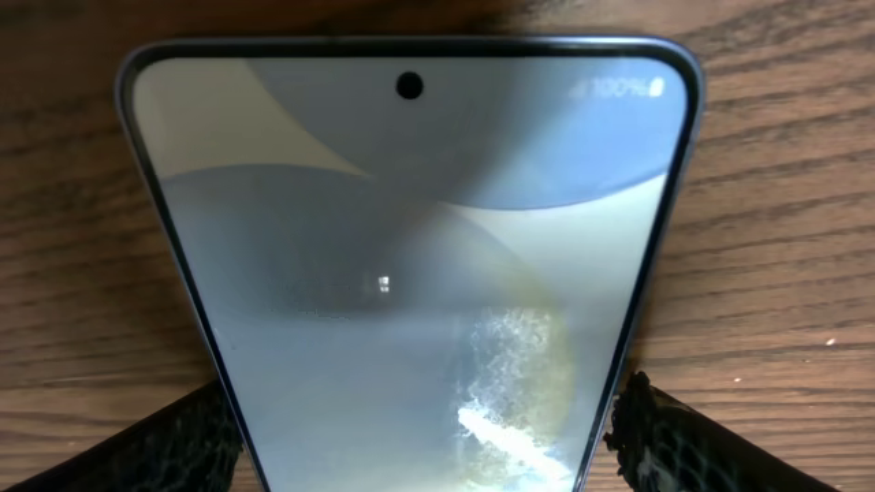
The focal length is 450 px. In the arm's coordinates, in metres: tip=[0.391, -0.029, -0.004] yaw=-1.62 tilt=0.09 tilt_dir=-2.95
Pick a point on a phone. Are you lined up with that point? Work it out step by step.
Phone: at (414, 185)
Spot straight below the gripper: (434, 403)
Gap right in the picture ~ -0.003 m
Gap up in the picture ~ 0.052 m
Picture right, in the arm's axes = (cos(yaw), sin(yaw)) = (cos(-1.62), sin(-1.62)) = (-0.049, -0.999)
Picture up, in the arm's axes = (-sin(yaw), cos(yaw)) = (0.999, -0.049)
Move = gap right * picture right + gap up * picture up = -0.003 * (-0.049, -0.999) + 0.052 * (0.999, -0.049) = (0.052, 0.000) m
New position = tip + move = (0.391, -0.029) + (0.052, 0.000) = (0.443, -0.029) m
Length of the move = sqrt(0.052**2 + 0.000**2) = 0.052 m
Lined up (within 0.02 m)? 0.052 >= 0.02, so no
